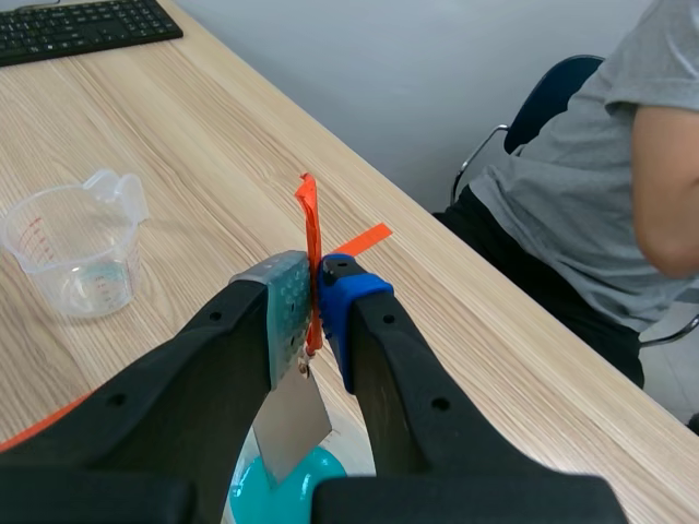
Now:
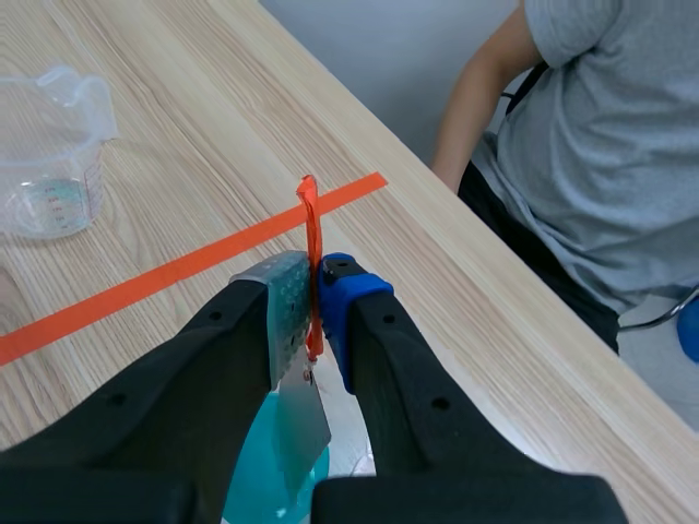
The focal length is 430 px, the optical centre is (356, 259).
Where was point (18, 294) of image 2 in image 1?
[76, 367]
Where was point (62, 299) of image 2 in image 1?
[112, 368]
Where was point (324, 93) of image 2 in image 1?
[328, 154]
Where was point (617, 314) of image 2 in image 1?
[637, 332]
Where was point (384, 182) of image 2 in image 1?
[390, 232]
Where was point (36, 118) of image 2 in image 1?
[81, 209]
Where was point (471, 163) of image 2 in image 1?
[475, 198]
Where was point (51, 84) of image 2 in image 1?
[95, 186]
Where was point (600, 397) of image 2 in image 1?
[611, 420]
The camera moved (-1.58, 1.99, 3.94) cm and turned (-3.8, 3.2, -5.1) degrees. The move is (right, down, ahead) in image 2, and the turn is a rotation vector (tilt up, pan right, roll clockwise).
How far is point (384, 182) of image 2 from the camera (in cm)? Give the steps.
Match in image 1: (390, 232)
Lens distortion: small
Corrected for the turn = (390, 232) rotated by (3.8, -3.2, 5.1) degrees = (370, 205)
Shift in y = 205 - 182 = 23 px
Pixels from centre = 205 - 259 = -54 px
Depth = (focal length · move down - pixels from centre · move ahead) / shift = (430 · 1.99 - (-54) · 3.94) / 23 = (855.7 - (-212.76)) / 23 = 1068.46 / 23 = 46.5 cm
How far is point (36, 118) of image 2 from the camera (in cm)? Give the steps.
Match in image 1: (81, 209)
Lens distortion: small
Corrected for the turn = (81, 209) rotated by (3.8, -3.2, 5.1) degrees = (49, 151)
Shift in y = 151 - 118 = 33 px
Pixels from centre = 151 - 259 = -108 px
Depth = (focal length · move down - pixels from centre · move ahead) / shift = (430 · 1.99 - (-108) · 3.94) / 33 = (855.7 - (-425.52)) / 33 = 1281.22 / 33 = 38.8 cm
